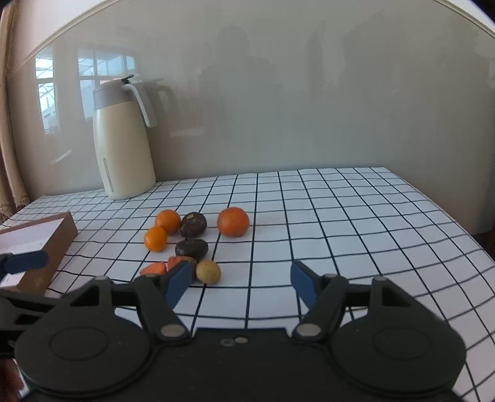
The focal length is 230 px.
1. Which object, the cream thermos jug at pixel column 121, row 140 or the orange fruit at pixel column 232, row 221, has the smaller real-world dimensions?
orange fruit
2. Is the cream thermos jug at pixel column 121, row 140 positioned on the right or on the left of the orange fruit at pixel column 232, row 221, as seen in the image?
left
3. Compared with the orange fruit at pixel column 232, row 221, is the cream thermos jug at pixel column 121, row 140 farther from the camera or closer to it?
farther
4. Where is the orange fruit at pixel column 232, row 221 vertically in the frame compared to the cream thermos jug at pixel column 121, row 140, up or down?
down
